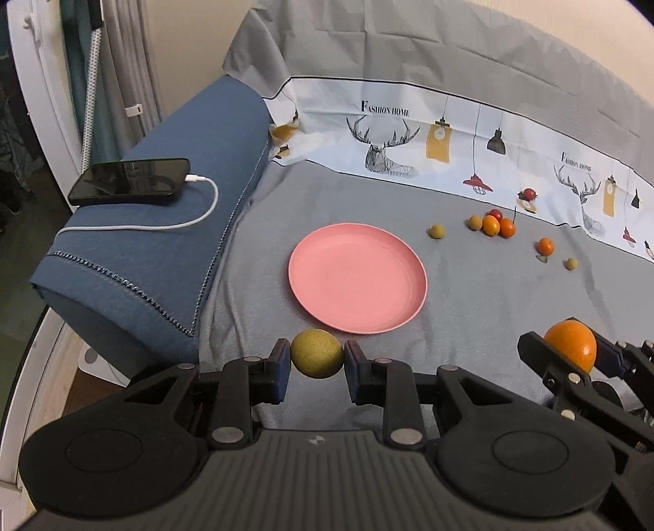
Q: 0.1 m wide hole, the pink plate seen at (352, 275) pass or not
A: no
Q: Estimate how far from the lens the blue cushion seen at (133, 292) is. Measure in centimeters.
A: It's about 25.2 cm away.
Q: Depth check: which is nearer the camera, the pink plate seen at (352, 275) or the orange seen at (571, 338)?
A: the orange
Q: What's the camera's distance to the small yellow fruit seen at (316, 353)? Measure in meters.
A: Estimated at 0.131 m.
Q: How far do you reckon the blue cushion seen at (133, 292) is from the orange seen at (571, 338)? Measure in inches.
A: ~13.5 in
